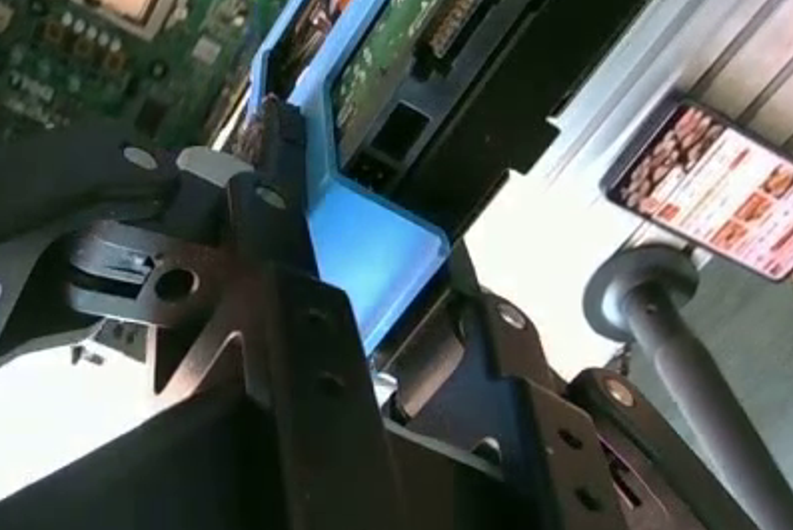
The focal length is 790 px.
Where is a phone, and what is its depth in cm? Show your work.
Location: (700, 177)
Edge pixels: (700, 245), (759, 141)
Apparent span = √((759 - 700)² + (245 - 141)²) = 120 px
Real span ≈ 7.6 cm
Distance = focal length · real span / apparent span = 790 · 7.6 / 120 = 50.0 cm
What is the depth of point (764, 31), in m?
0.46
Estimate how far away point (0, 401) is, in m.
0.61
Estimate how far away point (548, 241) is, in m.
0.54
